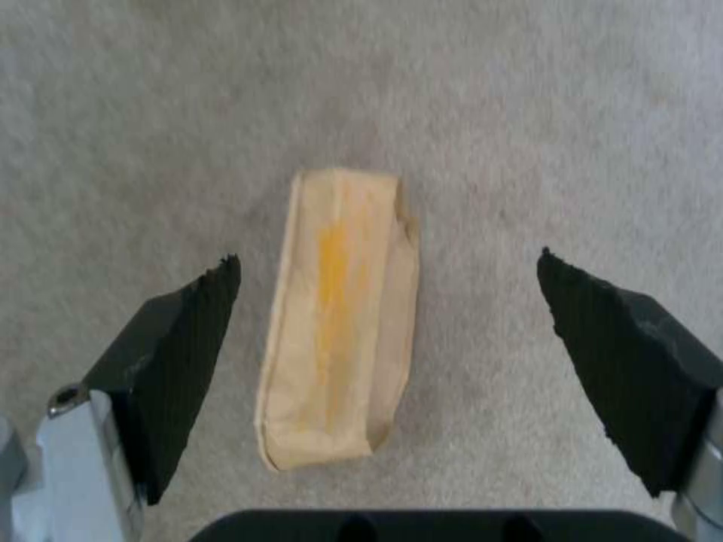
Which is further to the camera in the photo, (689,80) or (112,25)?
(689,80)

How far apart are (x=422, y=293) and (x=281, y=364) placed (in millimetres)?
147

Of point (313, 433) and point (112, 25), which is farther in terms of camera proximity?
point (112, 25)

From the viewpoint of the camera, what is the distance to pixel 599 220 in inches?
14.76

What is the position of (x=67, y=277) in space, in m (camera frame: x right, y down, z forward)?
(-0.236, 0.003, 0.295)

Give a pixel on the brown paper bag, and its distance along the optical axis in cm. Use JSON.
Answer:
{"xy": [340, 315], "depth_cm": 24.3}

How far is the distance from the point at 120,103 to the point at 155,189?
72mm

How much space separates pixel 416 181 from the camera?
1.163 ft

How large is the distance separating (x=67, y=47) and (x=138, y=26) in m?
0.061

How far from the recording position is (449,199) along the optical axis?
0.356 m

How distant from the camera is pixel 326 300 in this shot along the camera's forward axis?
245mm

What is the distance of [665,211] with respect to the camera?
0.388 meters

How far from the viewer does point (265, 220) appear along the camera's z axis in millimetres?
326

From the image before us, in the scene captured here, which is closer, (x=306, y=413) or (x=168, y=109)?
(x=306, y=413)

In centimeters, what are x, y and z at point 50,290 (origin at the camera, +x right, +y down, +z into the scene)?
(-24.6, 1.0, 29.1)

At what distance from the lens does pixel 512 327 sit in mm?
340

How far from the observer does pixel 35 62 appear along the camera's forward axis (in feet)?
1.070

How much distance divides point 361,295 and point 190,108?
221 millimetres
